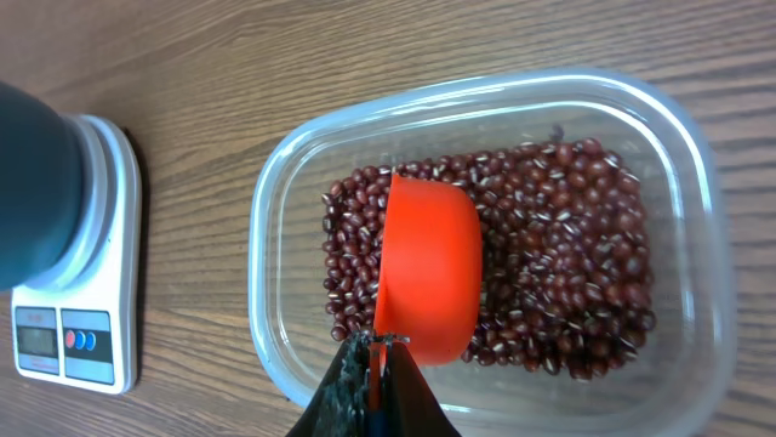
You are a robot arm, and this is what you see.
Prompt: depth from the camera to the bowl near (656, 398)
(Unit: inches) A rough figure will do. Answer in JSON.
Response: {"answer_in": 6}

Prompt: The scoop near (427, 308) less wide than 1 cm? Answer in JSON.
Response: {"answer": false}

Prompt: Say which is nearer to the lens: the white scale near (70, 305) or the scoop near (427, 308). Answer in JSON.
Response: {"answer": "scoop"}

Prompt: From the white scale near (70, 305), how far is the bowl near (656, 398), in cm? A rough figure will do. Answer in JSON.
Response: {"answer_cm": 39}

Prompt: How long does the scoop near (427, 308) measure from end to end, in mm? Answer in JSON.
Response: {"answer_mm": 61}

